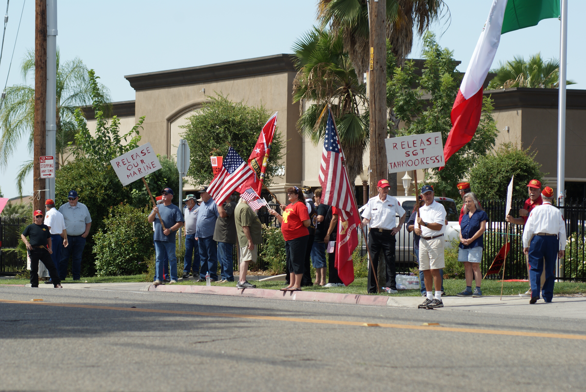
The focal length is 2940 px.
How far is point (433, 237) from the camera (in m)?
42.55
